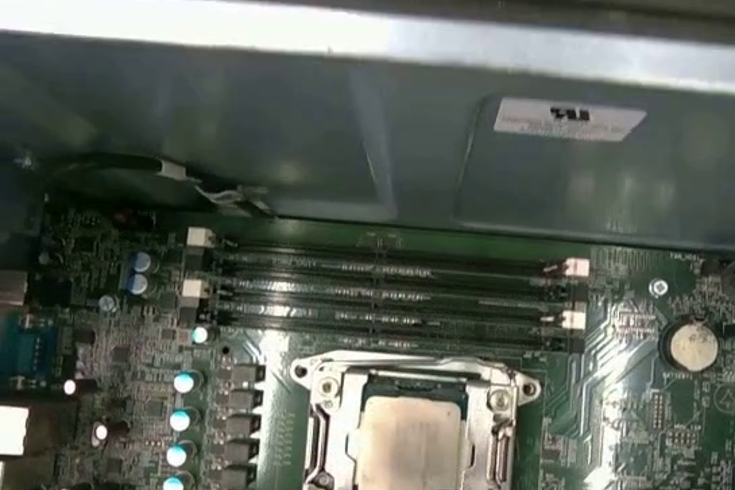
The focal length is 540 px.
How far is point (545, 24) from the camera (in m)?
0.076
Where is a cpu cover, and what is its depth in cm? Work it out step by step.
Position in the image: (325, 452)
Edges: (306, 443), (512, 455)
Apparent span = √((512 − 306)² + (455 − 443)²) = 206 px
Actual span ≈ 8.2 cm
Distance = focal length × actual span ÷ apparent span = 540 × 8.2 ÷ 206 = 21.5 cm
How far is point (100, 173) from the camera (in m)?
0.177
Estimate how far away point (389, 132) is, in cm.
13.2
